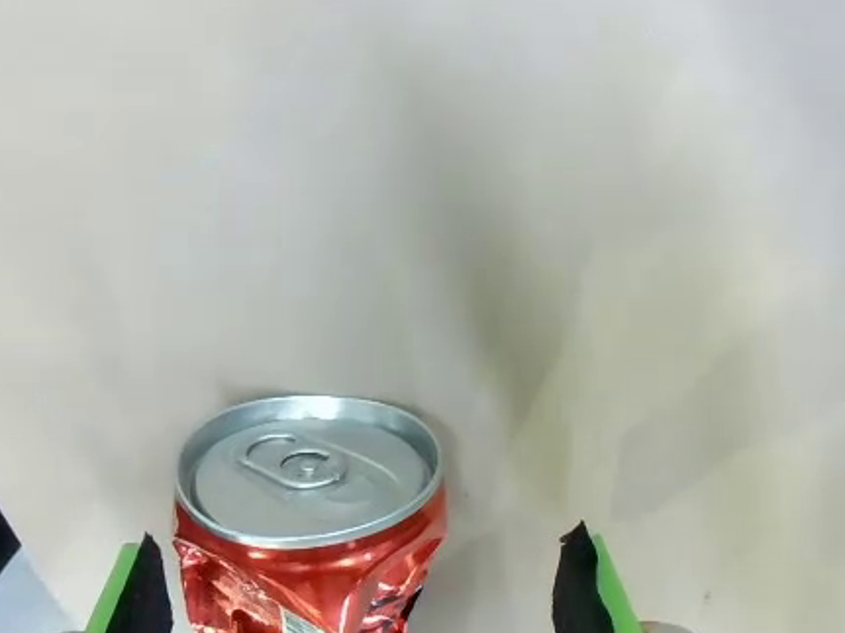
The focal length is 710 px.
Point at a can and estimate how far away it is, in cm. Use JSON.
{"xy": [310, 520], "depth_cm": 12.2}
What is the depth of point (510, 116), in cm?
12.2
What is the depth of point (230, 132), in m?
0.136
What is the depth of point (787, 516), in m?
0.137
